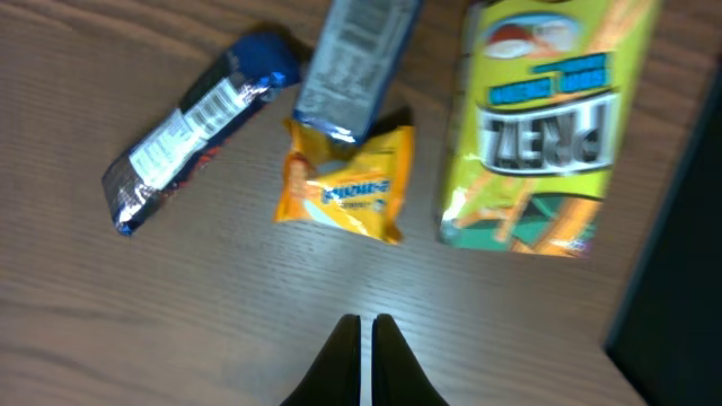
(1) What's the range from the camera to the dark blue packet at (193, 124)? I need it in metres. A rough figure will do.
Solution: 0.18 m.
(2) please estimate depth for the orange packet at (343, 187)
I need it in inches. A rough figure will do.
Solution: 7 in.
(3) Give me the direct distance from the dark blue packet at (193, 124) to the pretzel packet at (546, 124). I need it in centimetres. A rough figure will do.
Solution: 17 cm.
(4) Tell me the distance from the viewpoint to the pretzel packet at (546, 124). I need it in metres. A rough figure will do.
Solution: 0.17 m.
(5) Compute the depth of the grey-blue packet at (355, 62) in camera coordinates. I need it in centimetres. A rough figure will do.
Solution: 18 cm.
